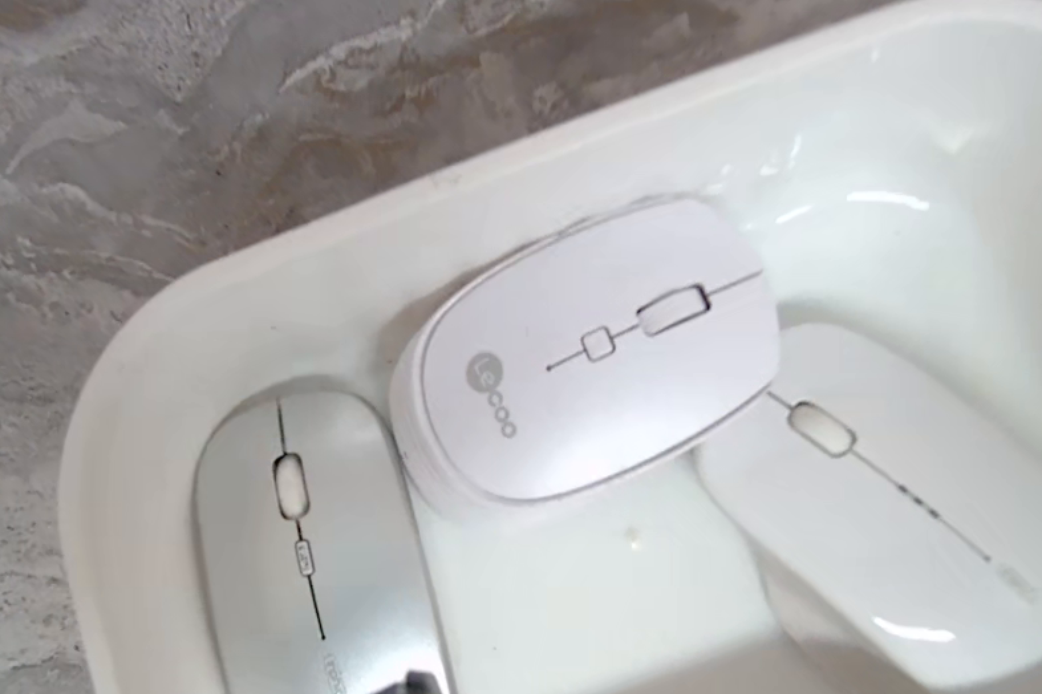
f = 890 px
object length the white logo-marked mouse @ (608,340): 9.6 centimetres.
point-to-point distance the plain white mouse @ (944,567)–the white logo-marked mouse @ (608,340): 9.0 centimetres.
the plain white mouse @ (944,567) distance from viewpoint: 20.2 centimetres.
